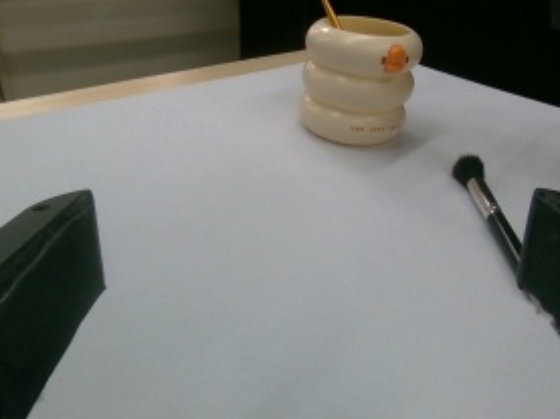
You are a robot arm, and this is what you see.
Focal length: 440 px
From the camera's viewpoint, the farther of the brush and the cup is the cup.
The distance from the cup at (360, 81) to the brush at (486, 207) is 13.8 centimetres.
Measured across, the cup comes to 9.6 centimetres.
